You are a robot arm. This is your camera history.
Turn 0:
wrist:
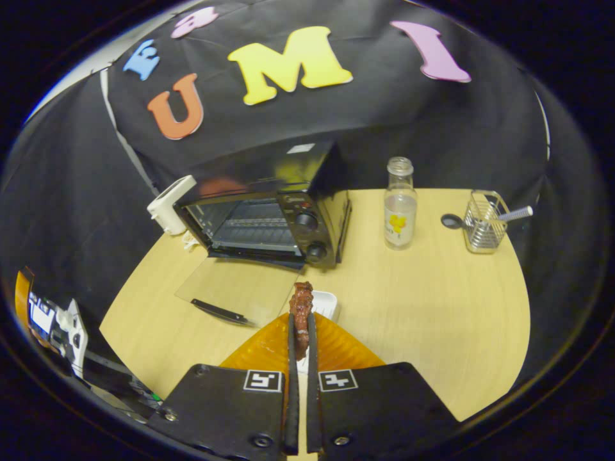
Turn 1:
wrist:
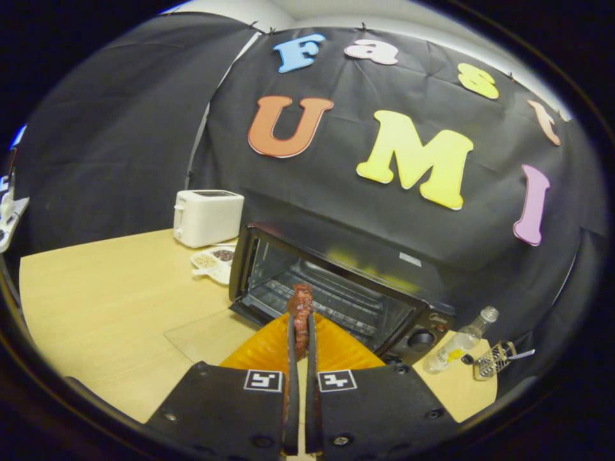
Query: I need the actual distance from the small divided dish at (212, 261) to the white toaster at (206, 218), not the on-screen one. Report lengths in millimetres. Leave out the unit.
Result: 148
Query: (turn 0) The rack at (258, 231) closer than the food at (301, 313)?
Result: Nope.
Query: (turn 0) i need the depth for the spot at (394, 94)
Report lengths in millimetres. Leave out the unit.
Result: 432
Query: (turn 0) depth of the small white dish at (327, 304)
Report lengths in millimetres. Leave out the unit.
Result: 315
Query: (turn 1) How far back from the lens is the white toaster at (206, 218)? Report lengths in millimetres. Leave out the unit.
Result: 541
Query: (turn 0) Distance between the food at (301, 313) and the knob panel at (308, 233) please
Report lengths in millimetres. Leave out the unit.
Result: 217
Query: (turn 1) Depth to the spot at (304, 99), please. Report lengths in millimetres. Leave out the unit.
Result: 603
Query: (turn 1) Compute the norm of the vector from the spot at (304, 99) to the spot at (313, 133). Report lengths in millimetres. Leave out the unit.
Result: 176
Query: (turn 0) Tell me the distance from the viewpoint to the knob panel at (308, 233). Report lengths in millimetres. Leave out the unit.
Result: 336
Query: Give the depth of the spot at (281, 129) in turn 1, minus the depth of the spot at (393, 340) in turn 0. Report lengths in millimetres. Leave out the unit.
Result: 397
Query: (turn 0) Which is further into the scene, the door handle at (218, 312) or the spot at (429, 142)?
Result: spot at (429, 142)
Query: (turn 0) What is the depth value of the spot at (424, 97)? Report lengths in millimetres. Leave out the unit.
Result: 395
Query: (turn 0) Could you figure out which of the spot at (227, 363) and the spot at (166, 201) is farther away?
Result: spot at (166, 201)
